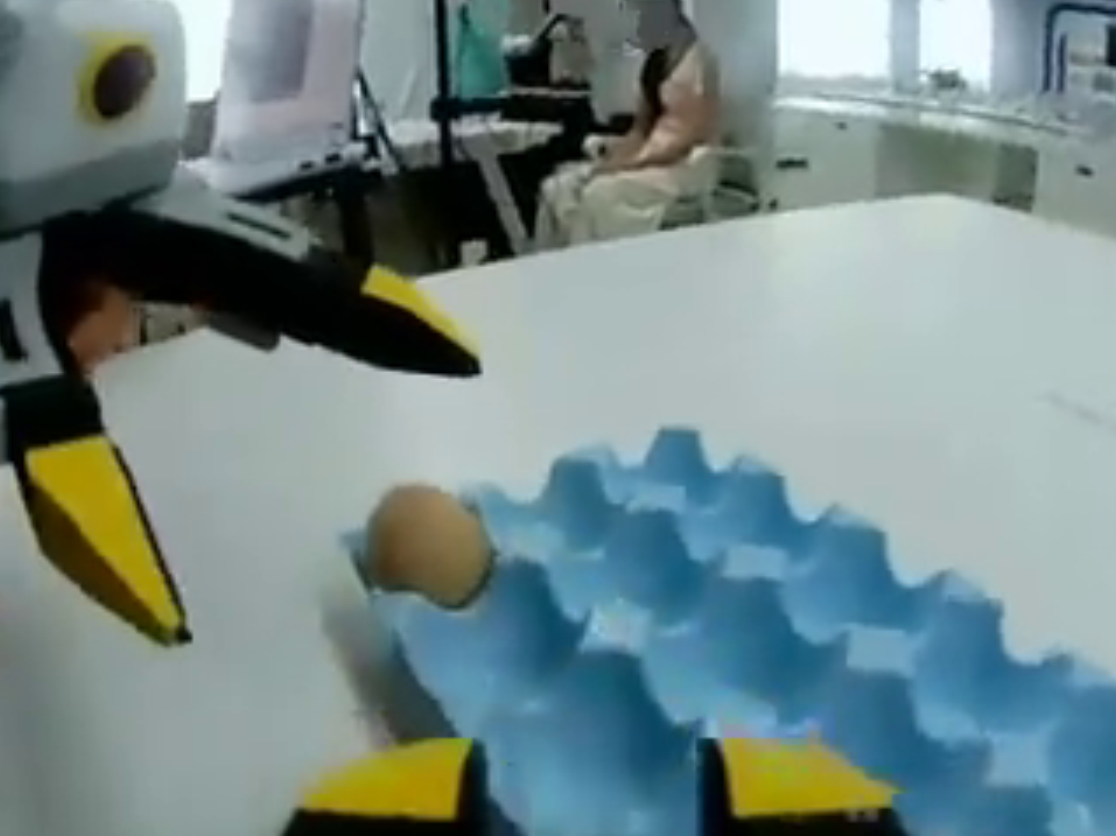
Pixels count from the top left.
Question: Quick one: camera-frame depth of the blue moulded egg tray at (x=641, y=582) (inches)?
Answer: That's 9.1 inches.

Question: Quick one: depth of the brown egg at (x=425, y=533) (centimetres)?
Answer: Maybe 21.4 centimetres.

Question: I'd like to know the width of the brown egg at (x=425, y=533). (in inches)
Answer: Looks like 1.6 inches.

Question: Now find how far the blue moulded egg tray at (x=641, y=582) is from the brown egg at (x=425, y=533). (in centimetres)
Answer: I'd say 7.0 centimetres.

